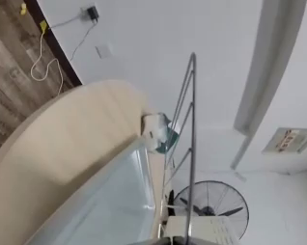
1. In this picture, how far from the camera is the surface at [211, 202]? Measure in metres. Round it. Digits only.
1.08
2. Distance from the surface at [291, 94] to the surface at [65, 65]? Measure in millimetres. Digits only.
1514
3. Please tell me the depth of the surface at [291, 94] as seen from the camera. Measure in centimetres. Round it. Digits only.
79
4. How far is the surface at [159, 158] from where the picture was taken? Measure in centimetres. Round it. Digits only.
52
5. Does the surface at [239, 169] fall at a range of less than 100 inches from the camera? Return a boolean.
True
